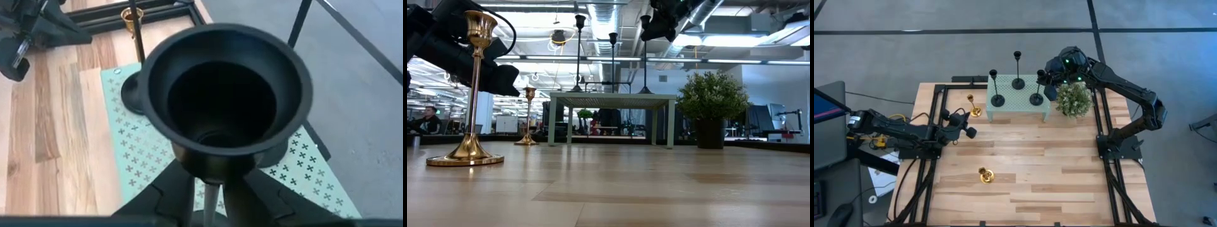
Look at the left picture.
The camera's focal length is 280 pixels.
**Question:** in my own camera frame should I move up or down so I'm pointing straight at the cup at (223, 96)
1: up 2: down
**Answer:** 1: up

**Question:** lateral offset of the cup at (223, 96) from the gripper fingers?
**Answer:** Right 3 mm.

